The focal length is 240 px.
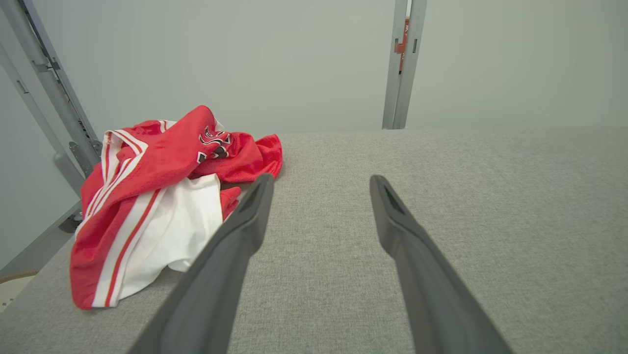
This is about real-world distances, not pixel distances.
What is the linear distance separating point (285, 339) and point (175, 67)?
764 mm

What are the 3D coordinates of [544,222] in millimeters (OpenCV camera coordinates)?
(239, 56, 238)

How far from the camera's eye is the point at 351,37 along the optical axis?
0.642 m

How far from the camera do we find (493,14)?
1.992 feet

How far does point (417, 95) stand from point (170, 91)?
0.754 metres

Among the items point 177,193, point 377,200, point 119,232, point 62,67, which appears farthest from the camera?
point 62,67

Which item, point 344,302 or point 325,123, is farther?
point 325,123

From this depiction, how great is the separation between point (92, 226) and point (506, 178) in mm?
445

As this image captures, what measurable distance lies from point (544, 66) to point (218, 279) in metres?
0.986

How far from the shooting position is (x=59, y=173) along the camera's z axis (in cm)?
69.3

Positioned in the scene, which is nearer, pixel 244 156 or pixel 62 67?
pixel 244 156

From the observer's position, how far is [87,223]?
19.1cm

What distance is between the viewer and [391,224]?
8.0 centimetres

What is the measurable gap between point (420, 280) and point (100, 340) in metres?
0.243

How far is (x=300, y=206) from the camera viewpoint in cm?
27.5

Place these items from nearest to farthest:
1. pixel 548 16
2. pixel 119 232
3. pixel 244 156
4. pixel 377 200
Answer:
pixel 377 200 → pixel 119 232 → pixel 244 156 → pixel 548 16

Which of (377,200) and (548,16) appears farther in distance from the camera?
(548,16)

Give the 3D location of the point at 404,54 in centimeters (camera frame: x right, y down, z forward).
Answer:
(25.4, -31.7, 66.5)

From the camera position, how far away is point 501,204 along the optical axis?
0.262 m

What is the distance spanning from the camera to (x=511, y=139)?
40.5 centimetres

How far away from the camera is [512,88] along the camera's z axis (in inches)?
27.82

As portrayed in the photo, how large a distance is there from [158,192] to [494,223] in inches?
13.34

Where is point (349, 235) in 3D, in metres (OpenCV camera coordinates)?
(0.035, 0.067, 0.239)
